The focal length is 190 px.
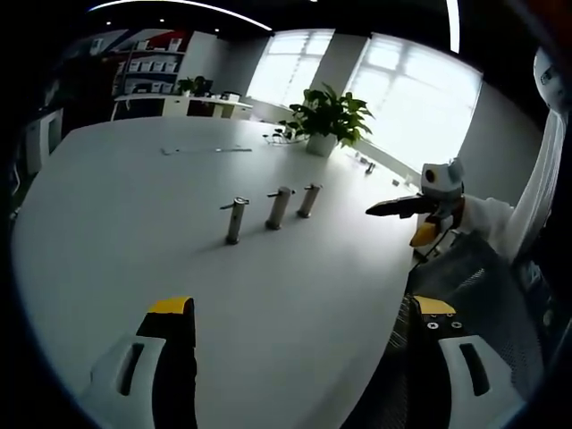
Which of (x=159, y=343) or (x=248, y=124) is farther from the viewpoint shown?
(x=248, y=124)

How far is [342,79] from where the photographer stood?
85.15 inches

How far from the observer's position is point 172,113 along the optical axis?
6.431 feet

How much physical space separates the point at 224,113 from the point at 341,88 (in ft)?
6.760

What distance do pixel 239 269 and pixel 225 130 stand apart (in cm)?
74.6

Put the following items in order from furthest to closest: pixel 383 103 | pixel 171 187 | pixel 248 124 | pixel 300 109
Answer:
pixel 383 103 > pixel 248 124 > pixel 300 109 > pixel 171 187

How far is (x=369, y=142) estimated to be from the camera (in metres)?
2.248

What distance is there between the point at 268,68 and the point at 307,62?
1002 millimetres

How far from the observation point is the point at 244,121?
107.0 cm

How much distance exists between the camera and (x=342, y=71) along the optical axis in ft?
6.957

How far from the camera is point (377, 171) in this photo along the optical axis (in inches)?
49.57

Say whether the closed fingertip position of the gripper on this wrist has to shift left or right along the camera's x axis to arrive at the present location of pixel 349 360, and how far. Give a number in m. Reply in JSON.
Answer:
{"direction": "right", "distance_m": 0.050}

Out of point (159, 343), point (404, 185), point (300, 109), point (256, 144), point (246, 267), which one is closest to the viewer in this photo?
point (159, 343)

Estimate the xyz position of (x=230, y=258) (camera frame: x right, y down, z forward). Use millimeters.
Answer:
(-81, 48, 215)

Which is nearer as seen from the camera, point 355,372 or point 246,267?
point 355,372

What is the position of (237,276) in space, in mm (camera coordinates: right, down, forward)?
(-68, 65, 198)

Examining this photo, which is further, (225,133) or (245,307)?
(225,133)

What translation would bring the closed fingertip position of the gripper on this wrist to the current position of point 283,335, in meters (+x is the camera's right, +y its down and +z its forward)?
(-0.017, 0.055, 0.043)

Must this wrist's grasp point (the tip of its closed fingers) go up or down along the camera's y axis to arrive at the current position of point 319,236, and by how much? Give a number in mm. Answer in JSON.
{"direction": "up", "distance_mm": 28}

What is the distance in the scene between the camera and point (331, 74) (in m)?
2.238

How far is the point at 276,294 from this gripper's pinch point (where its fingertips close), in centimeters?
9.0

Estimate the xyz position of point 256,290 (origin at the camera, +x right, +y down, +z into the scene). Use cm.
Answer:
(-4.4, 7.9, 19.2)

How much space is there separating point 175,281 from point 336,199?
414mm

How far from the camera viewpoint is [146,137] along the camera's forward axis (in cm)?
42.0

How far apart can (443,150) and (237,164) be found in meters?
2.405

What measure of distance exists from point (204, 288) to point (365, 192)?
2.014 ft

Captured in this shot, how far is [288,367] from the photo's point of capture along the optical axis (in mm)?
132
